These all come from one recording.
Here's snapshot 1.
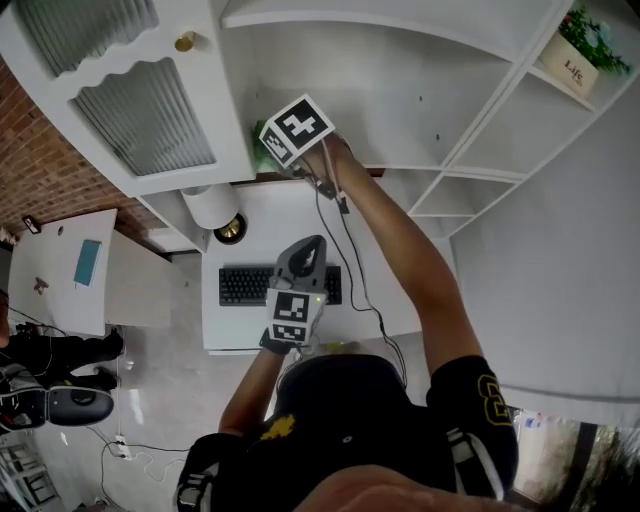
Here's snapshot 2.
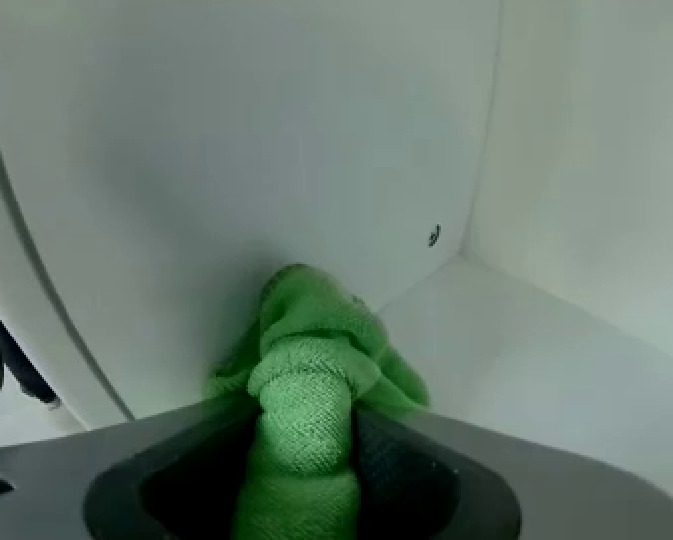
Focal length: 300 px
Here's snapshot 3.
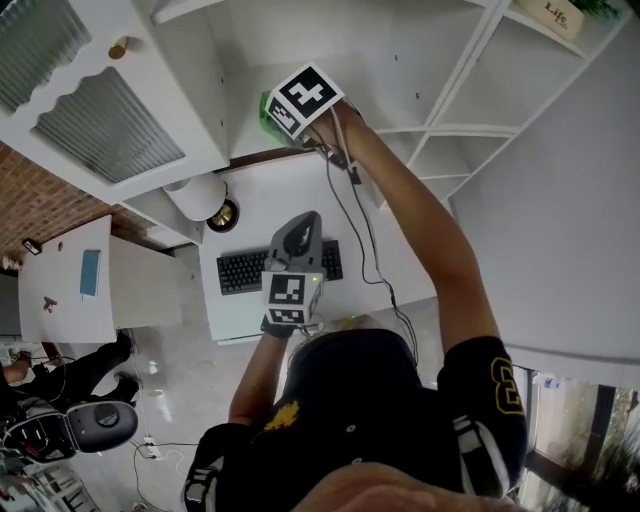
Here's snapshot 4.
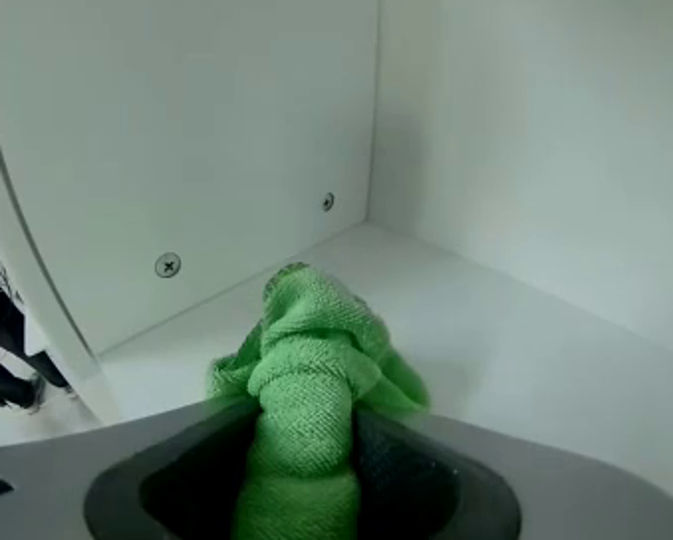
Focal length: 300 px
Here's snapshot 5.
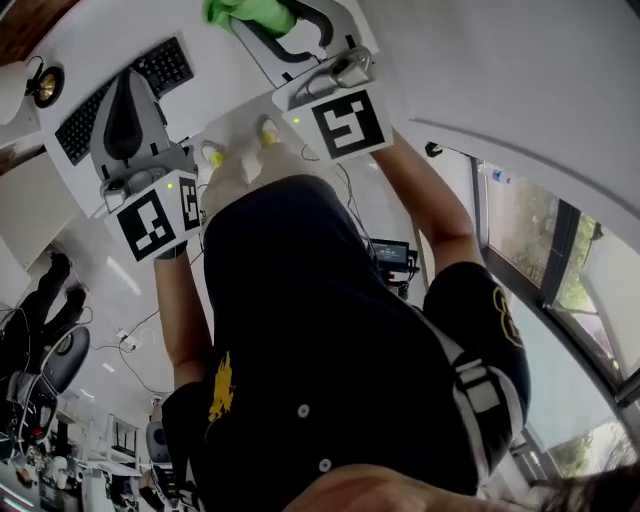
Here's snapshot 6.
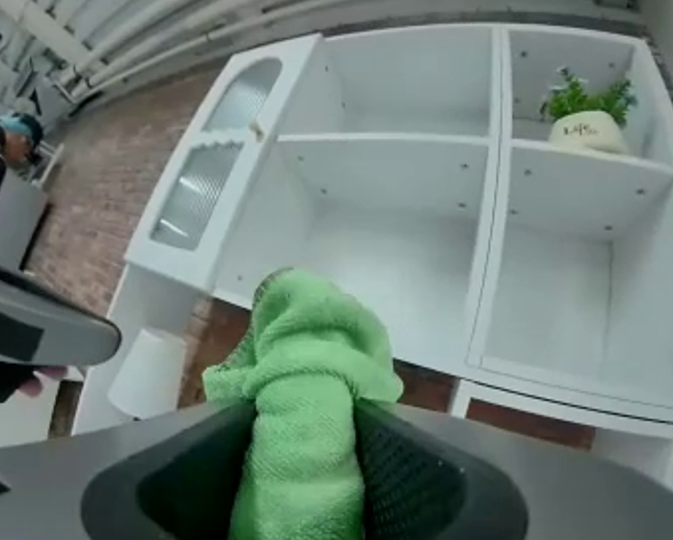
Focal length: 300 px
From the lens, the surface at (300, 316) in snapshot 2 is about 4 inches away.
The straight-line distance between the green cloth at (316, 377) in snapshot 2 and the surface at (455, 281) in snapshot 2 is 6 inches.
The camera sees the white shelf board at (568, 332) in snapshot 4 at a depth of 6 inches.
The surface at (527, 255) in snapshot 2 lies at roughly 8 inches from the camera.
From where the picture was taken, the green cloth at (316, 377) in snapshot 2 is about 4 inches away.
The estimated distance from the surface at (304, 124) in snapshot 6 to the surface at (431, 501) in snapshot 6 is 27 inches.
